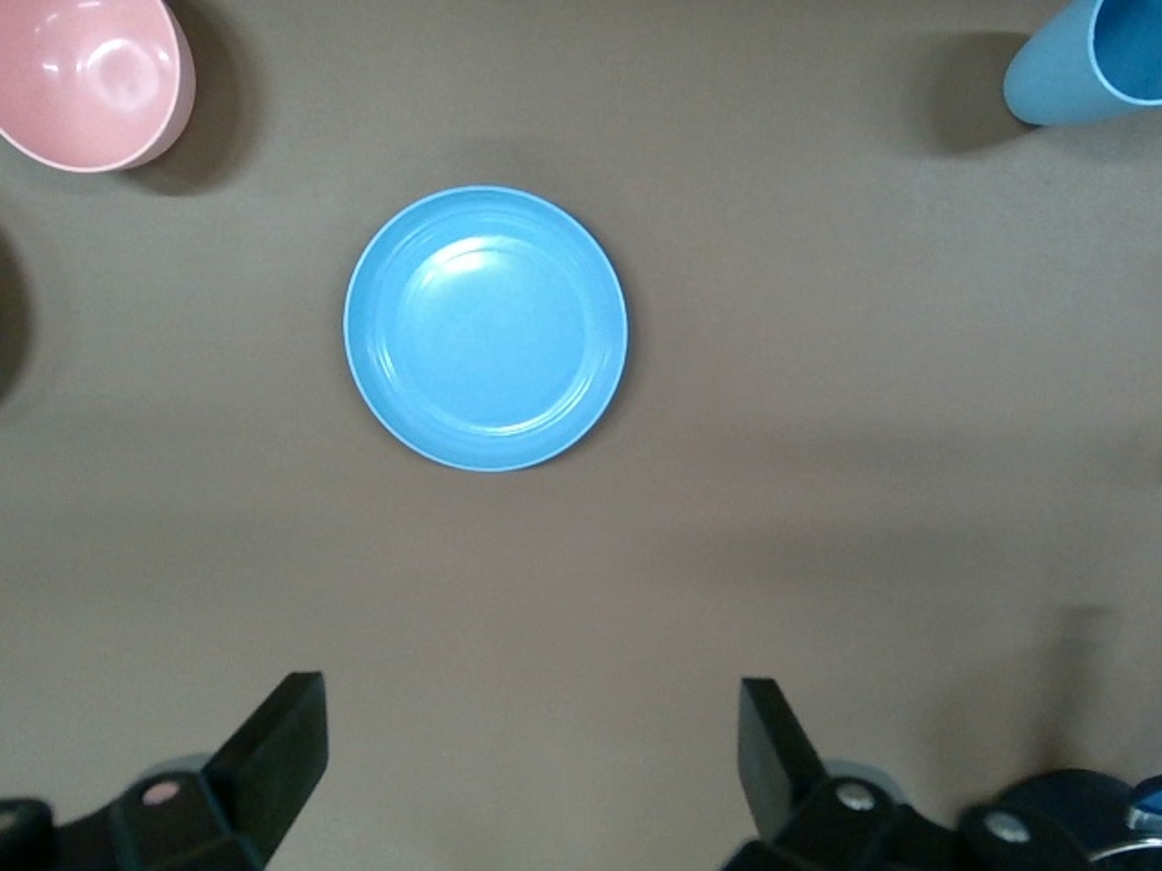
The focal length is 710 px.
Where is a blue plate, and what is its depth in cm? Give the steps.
Location: (485, 331)
Opposite edges: (486, 187), (486, 470)
Apparent size = 470 − 187 = 283 px
Real size ≈ 20.0 cm
Distance from the camera = focal length × real size / apparent size = 710 × 20.0 / 283 = 50.2 cm
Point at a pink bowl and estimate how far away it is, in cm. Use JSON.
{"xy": [95, 71], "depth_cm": 47.0}
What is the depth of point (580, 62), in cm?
47.6
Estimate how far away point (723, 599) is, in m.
0.557
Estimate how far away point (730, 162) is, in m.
0.488
